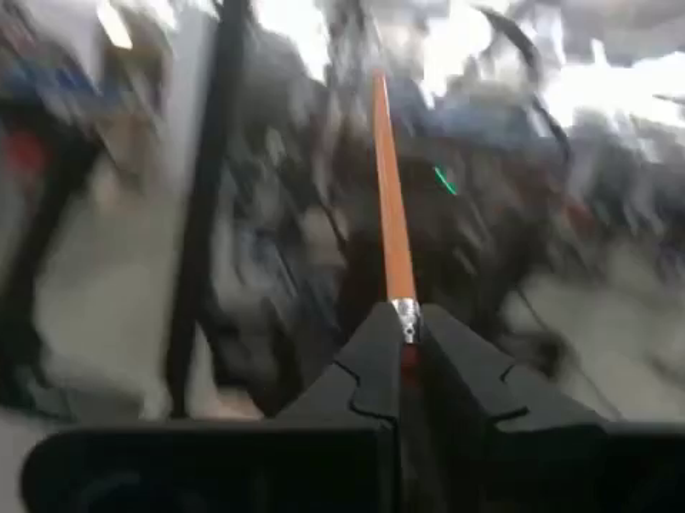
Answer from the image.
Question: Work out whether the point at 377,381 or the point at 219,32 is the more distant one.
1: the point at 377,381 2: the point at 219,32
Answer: 2: the point at 219,32

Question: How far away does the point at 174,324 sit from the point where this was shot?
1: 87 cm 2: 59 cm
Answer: 2: 59 cm

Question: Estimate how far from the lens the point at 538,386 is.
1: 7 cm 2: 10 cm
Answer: 1: 7 cm

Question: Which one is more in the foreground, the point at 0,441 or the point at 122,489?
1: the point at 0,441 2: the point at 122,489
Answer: 2: the point at 122,489

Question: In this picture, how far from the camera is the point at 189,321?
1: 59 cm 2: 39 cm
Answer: 1: 59 cm

